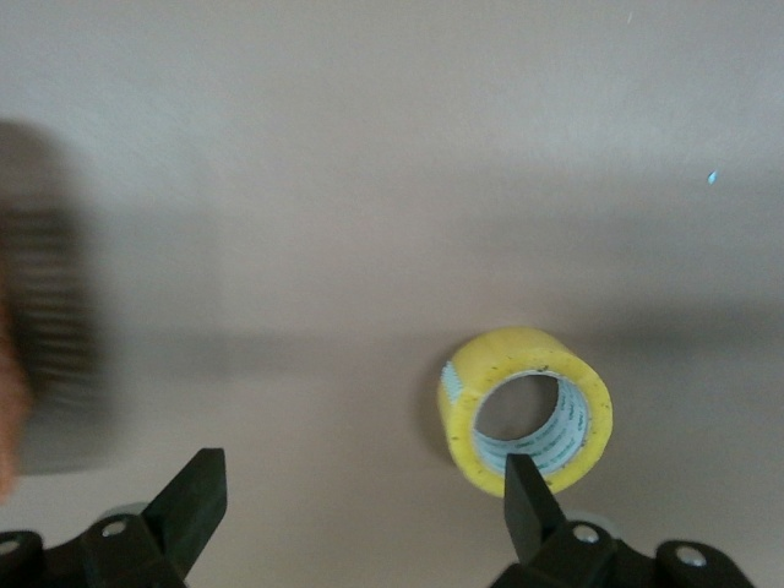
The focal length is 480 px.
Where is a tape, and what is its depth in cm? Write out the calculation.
Position in the image: (567, 446)
Edge pixels: (446, 431), (606, 390)
Apparent size = √((606 − 446)² + (431 − 390)²) = 165 px
Real size ≈ 10.7 cm
Distance = focal length × real size ÷ apparent size = 480 × 10.7 ÷ 165 = 31.1 cm
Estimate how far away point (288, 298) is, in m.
0.326
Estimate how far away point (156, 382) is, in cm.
33.4
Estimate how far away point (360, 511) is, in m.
0.366
